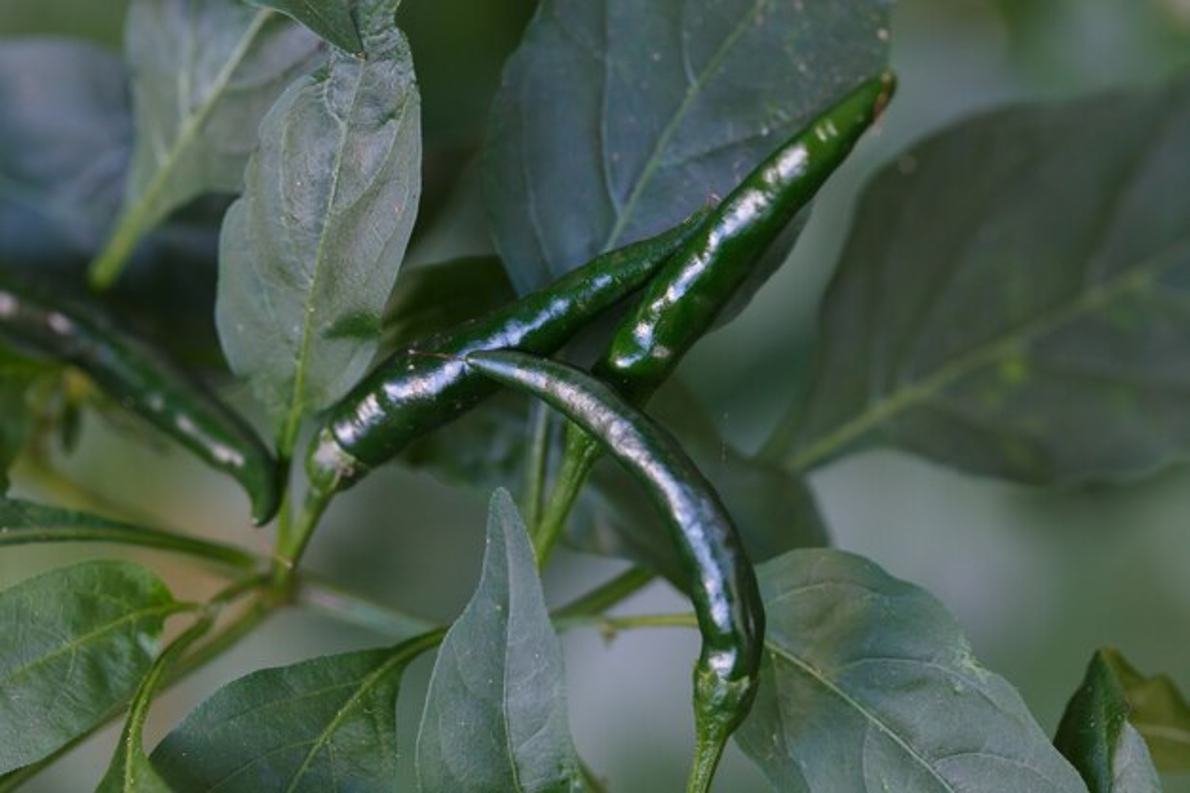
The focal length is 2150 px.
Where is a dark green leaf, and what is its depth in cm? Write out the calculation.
Position in the image: (443, 297)
Endpoints: (384, 324), (502, 270)
Size in pixels = sqrt((502 - 384)^2 + (324 - 270)^2) = 130 px
Real size: about 1.9 cm
Depth = focal length * real size / size in pixels = 2150 * 1.9 / 130 = 31.4 cm
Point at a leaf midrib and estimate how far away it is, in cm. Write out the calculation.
Position in the image: (316, 278)
Endpoints: (286, 453), (358, 65)
Size in pixels = sqrt((358 - 286)^2 + (453 - 65)^2) = 395 px
Real size: about 5.4 cm
Depth = focal length * real size / size in pixels = 2150 * 5.4 / 395 = 29.4 cm
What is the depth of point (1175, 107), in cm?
35.1
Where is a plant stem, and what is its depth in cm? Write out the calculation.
Position in the image: (624, 622)
Endpoints: (554, 622), (696, 620)
Size in pixels = sqrt((696 - 554)^2 + (622 - 620)^2) = 142 px
Real size: about 2.1 cm
Depth = focal length * real size / size in pixels = 2150 * 2.1 / 142 = 31.8 cm
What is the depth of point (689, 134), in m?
0.296
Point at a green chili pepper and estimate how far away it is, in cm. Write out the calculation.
Position in the image: (717, 270)
Endpoints: (538, 544), (888, 73)
Size in pixels = sqrt((888 - 538)^2 + (544 - 73)^2) = 587 px
Real size: about 7.2 cm
Depth = focal length * real size / size in pixels = 2150 * 7.2 / 587 = 26.4 cm
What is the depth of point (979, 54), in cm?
38.9
